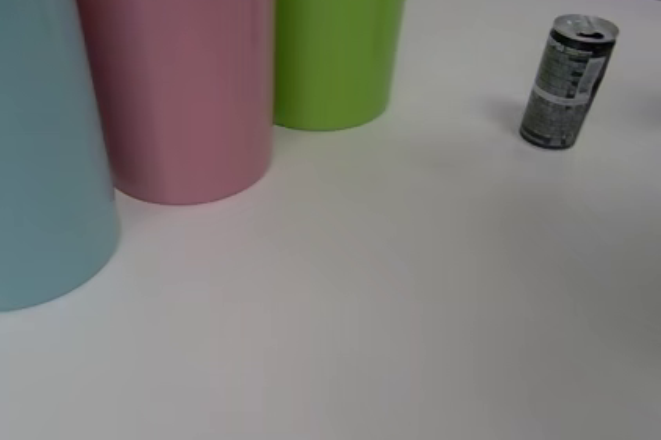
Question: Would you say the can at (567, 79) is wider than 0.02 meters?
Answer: yes

